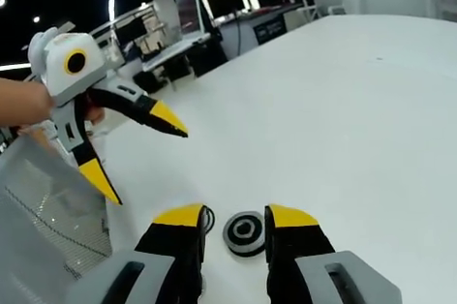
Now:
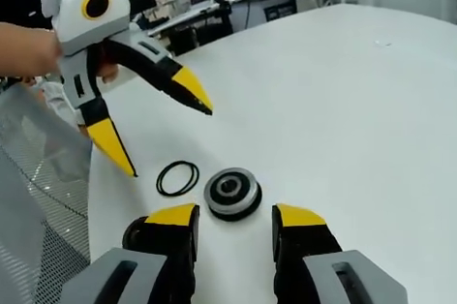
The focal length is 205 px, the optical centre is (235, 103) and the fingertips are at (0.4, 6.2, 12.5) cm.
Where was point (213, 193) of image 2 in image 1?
[230, 234]
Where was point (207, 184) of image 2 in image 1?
[225, 226]
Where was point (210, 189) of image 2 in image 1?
[228, 230]
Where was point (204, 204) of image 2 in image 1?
[223, 243]
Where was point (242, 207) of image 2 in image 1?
[256, 245]
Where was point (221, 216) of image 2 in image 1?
[238, 253]
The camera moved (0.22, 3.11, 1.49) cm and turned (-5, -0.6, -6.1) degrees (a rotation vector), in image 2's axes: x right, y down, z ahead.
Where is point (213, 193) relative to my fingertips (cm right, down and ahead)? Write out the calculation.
Match in image 1: (230, 234)
Lens distortion: too large to triangulate
Estimated depth ≈ 14.4 cm
Right of the camera ≈ -1.6 cm
Down from the camera ≈ 6.8 cm
From the fingertips = (right, down, depth) − fingertips = (-1.6, 6.8, 14.4) − (0.4, 6.2, 12.5) = (-2.0, 0.6, 1.9) cm
Would closing now pinch that exact spot? no
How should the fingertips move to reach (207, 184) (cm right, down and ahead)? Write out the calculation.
Match in image 1: (225, 226)
Lens distortion: too large to triangulate
Estimated depth ≈ 15.4 cm
Right of the camera ≈ -2.2 cm
Down from the camera ≈ 6.5 cm
From the fingertips = (right, down, depth) − fingertips = (-2.2, 6.5, 15.4) − (0.4, 6.2, 12.5) = (-2.6, 0.3, 2.9) cm
Would closing now pinch that exact spot? no
